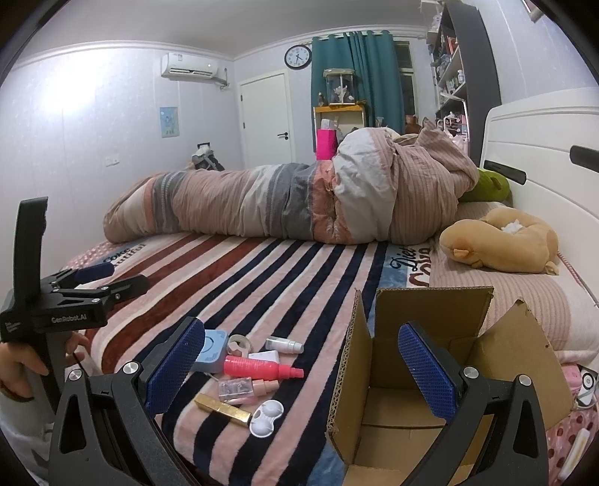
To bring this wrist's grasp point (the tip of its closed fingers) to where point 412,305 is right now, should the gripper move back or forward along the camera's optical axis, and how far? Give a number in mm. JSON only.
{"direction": "forward", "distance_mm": 80}

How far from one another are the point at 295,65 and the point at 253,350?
11.560 ft

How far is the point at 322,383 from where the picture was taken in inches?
12.01

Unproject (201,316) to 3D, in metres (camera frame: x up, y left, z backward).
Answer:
(-0.133, 0.212, -0.455)

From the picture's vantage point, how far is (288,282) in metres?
0.562

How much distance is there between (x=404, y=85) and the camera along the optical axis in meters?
2.114

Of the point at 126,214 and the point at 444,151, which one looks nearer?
the point at 444,151

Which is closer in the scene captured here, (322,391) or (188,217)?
(322,391)

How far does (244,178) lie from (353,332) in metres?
0.719

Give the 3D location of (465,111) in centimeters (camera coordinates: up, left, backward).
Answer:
(104.5, -120.2, -109.1)

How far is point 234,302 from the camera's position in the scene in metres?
0.495

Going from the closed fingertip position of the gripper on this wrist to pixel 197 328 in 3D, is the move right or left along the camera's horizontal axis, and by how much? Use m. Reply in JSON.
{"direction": "left", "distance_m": 0.051}

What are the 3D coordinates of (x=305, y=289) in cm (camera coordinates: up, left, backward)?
(-7.9, -1.4, -53.4)

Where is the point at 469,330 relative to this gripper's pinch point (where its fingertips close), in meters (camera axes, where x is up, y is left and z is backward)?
(-0.048, -0.190, -0.067)

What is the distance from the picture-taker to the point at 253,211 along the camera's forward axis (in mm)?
739

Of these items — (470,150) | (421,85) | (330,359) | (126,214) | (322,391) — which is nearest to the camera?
(322,391)

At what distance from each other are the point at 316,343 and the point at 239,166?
3.561 meters

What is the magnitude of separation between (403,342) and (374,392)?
238mm

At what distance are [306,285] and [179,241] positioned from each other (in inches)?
23.33

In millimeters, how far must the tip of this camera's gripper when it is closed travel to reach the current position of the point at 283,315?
334

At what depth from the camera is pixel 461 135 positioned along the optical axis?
1.399m

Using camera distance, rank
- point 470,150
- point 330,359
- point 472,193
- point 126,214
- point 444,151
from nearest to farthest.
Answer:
point 330,359, point 444,151, point 472,193, point 126,214, point 470,150

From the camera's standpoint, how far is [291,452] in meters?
0.207

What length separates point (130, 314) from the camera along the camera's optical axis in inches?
17.44

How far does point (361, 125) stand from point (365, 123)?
0.063 m

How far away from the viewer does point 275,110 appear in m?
2.917

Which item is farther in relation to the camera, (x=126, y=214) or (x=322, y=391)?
(x=126, y=214)
